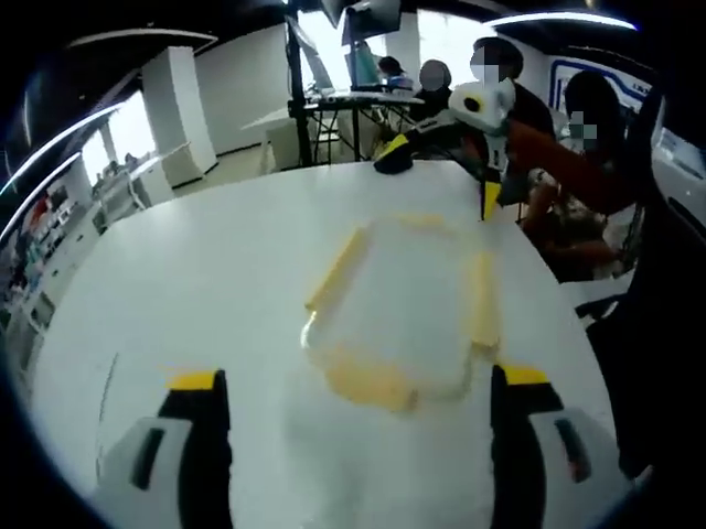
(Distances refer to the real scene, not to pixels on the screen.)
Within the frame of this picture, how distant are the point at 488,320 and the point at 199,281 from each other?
0.336 meters

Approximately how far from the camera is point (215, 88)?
2868 mm

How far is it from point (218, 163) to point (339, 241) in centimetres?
456.7

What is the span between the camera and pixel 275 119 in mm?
1618

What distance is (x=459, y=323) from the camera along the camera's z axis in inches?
7.50

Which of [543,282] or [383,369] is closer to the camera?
[383,369]

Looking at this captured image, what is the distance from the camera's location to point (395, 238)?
283 mm

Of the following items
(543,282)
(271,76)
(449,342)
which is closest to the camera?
(449,342)

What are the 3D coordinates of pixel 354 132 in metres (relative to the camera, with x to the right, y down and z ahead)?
(-0.018, -0.816, 1.280)

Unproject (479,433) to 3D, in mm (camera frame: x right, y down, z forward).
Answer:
(90, 125, 119)

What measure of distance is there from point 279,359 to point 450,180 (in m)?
0.413

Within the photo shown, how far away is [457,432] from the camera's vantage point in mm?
123

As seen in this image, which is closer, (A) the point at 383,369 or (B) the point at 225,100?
(A) the point at 383,369

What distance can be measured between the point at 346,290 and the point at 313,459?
158 millimetres

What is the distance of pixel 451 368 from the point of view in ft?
0.531

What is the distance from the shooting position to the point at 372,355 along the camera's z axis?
0.178 metres

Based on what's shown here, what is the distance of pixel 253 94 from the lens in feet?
10.412

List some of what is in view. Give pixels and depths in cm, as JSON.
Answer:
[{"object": "storage box", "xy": [403, 314], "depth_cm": 20.4}, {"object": "white desk", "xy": [164, 276], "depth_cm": 26.4}]
